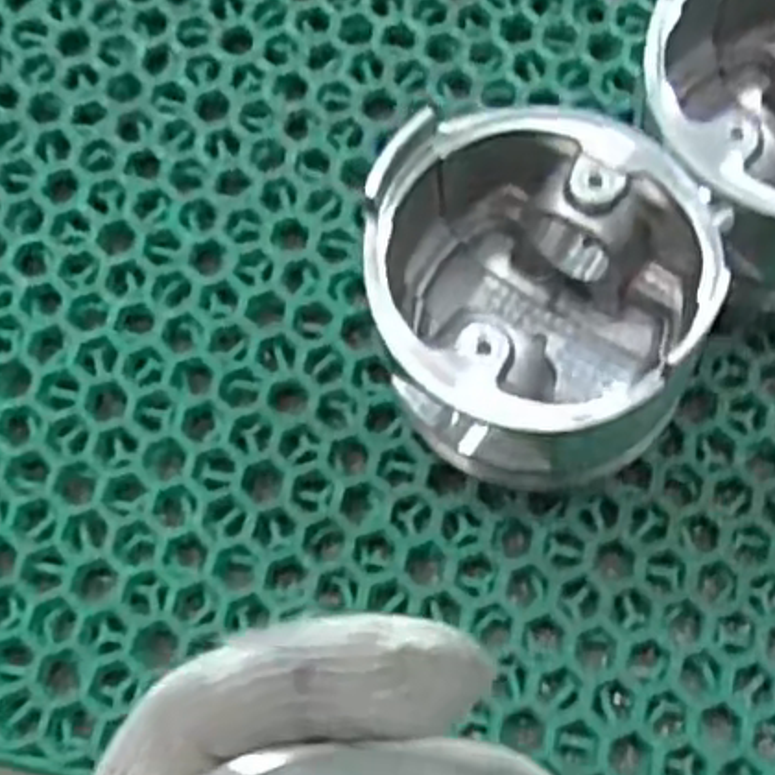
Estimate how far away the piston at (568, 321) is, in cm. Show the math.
Edge pixels: (539, 104), (539, 491)
Actual size: about 8.5 cm
Size in the image = 491 - 104 = 387 px
Focal length: about 1130 px
Distance = focal length * actual size / size in the image = 1130 * 8.5 / 387 = 24.8 cm
